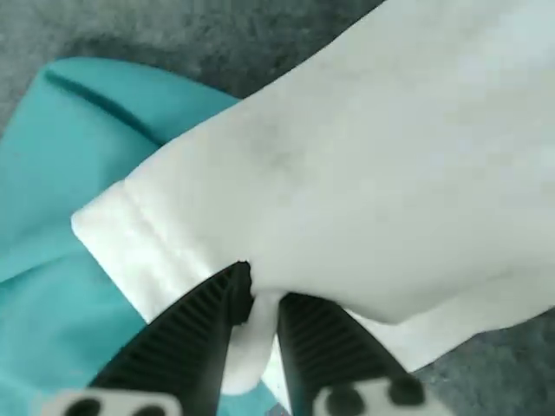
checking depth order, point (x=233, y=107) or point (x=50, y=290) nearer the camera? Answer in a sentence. In the depth comparison of point (x=233, y=107) and point (x=50, y=290), the closer one is point (x=233, y=107).
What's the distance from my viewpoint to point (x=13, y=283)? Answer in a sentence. Along the camera's viewing axis, point (x=13, y=283) is 0.177 m out.
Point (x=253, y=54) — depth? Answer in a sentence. Point (x=253, y=54) lies at roughly 0.173 m from the camera.
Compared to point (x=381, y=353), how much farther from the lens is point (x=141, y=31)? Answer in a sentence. Compared with point (x=381, y=353), point (x=141, y=31) is farther from the lens by 0.086 m.
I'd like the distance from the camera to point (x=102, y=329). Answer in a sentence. The camera's distance to point (x=102, y=329) comes out to 0.187 m.
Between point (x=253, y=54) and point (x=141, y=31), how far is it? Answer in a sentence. Taking depth into account, point (x=141, y=31) and point (x=253, y=54) are 0.052 m apart.
